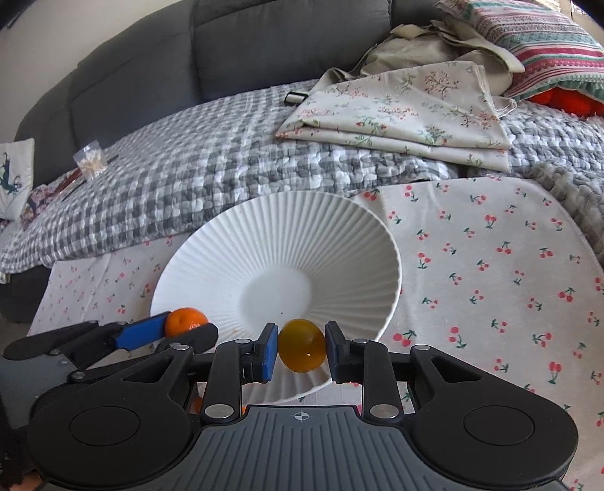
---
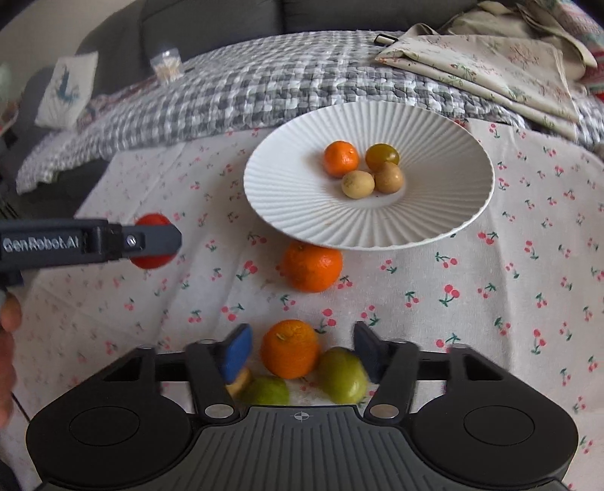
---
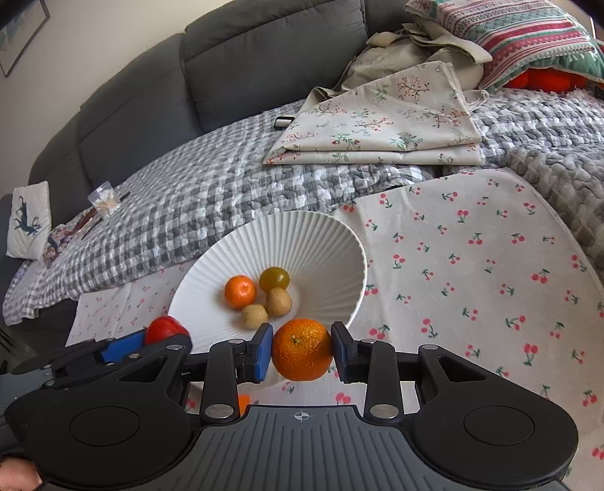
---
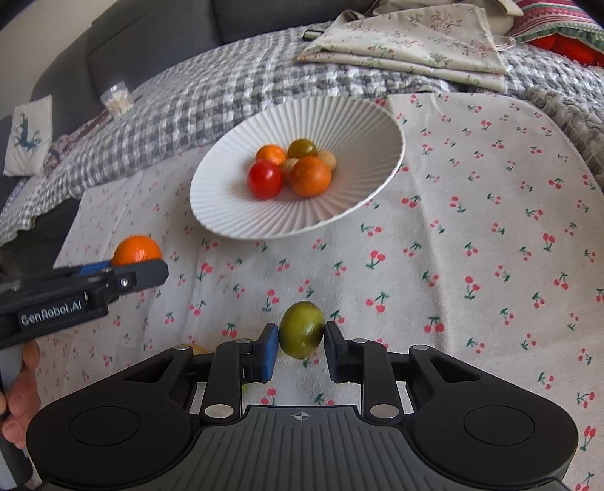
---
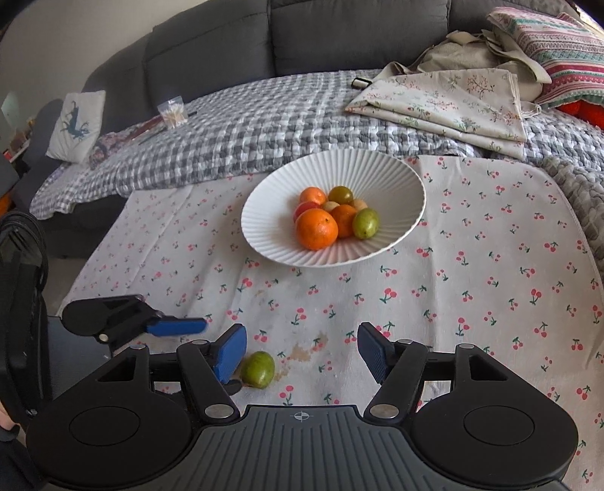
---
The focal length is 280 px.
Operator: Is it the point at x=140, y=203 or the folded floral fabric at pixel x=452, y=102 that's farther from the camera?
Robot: the point at x=140, y=203
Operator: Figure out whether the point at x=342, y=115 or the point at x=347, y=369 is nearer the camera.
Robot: the point at x=347, y=369
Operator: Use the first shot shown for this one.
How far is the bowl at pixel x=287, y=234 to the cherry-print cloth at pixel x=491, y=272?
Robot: 19.7 cm
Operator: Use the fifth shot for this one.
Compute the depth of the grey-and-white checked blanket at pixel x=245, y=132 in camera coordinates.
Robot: 46.9 cm
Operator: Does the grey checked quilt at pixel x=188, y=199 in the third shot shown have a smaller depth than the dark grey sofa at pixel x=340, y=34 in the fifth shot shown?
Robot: yes
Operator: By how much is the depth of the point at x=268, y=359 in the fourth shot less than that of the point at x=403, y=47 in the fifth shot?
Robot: 49.4 cm
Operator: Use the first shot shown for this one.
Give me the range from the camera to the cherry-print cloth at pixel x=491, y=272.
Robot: 20.8 cm
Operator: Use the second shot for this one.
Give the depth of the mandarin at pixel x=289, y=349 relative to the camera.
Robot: 15.3 cm
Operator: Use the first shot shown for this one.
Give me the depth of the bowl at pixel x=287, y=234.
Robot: 27.9 cm
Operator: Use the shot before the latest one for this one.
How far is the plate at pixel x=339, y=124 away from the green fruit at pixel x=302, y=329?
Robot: 24.0 cm
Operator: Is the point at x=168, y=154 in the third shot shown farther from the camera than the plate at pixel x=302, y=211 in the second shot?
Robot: yes
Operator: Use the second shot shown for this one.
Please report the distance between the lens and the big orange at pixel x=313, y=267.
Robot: 18.3 cm
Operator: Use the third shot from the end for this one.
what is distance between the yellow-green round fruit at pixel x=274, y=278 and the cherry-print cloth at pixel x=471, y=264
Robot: 19.3 cm
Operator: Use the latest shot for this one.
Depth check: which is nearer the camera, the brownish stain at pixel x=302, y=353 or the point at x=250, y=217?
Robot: the brownish stain at pixel x=302, y=353
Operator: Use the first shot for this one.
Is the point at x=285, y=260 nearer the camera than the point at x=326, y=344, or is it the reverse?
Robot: the point at x=326, y=344
